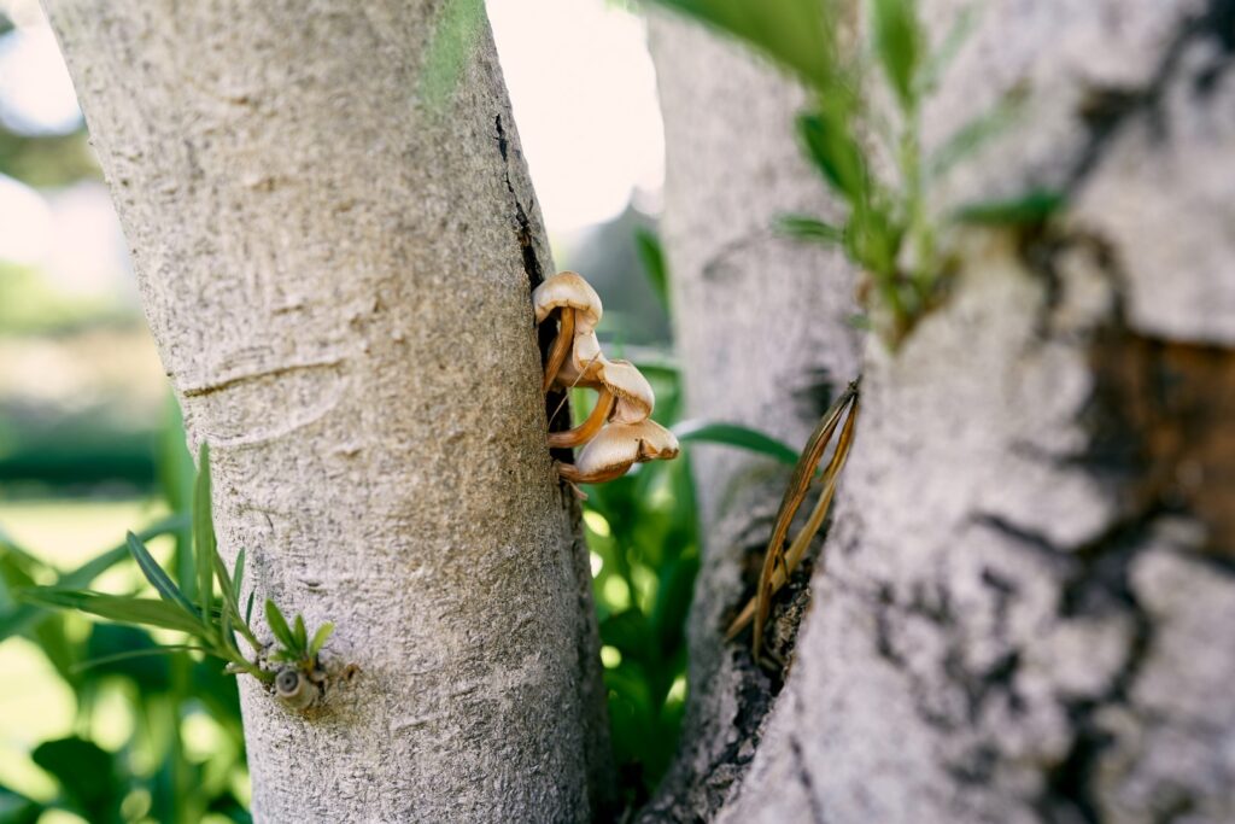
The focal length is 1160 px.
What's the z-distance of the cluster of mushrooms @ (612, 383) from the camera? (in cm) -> 34 cm
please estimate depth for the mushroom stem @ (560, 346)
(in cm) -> 33 cm
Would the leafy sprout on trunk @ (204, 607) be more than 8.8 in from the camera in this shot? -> yes
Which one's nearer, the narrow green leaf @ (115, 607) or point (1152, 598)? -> point (1152, 598)
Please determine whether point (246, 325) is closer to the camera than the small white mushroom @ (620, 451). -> yes
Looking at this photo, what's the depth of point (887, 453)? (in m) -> 0.25 m
